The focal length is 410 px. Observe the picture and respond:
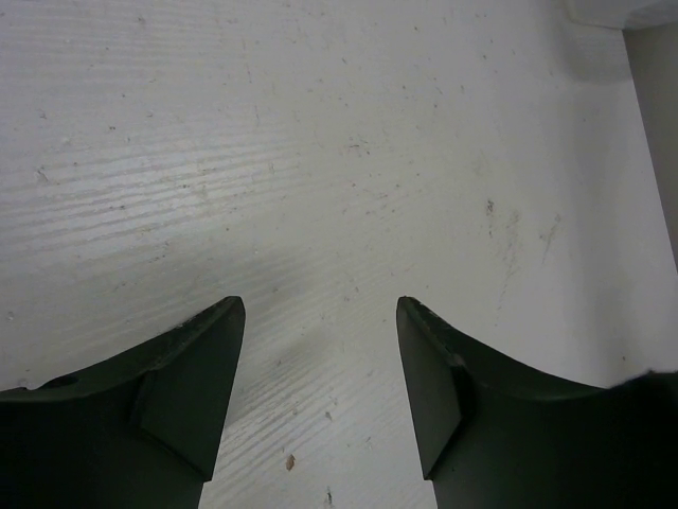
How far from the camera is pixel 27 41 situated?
0.416 feet

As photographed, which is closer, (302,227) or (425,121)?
(302,227)

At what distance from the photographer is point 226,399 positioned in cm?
12.6

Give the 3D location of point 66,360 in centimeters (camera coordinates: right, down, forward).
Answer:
(-8.1, 3.0, 12.4)

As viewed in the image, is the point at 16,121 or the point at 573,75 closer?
the point at 16,121

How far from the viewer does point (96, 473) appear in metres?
0.06

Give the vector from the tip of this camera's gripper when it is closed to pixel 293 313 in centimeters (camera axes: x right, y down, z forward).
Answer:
(-1.1, 0.6, 2.5)

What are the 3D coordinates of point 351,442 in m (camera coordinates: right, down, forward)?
(0.009, 0.082, 0.186)

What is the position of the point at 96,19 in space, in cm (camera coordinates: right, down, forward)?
(-8.0, -8.2, 13.9)

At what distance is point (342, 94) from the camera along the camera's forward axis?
0.670ft

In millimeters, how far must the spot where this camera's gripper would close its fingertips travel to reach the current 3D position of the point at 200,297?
43

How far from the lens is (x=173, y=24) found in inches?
6.11

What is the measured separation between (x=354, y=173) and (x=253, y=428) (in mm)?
124

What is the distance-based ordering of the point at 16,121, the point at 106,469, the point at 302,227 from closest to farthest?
the point at 106,469 < the point at 16,121 < the point at 302,227

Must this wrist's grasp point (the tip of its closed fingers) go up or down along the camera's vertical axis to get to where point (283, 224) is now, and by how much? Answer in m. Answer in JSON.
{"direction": "up", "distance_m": 0.032}

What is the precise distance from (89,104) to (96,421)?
117 millimetres

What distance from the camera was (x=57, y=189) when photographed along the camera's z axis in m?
0.13

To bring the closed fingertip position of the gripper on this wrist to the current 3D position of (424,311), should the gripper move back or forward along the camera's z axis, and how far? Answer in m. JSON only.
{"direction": "back", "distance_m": 0.025}

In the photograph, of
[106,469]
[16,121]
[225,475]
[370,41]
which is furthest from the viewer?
[370,41]

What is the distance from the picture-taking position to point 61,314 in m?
0.12

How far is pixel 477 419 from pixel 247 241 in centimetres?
11.8

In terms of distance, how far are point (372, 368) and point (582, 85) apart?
0.37m

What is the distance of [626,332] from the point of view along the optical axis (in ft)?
1.30

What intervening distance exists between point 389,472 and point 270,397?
0.08 metres

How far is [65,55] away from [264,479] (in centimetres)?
16.5

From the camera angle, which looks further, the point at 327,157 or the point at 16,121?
the point at 327,157

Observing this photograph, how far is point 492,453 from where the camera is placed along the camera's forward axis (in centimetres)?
6.3
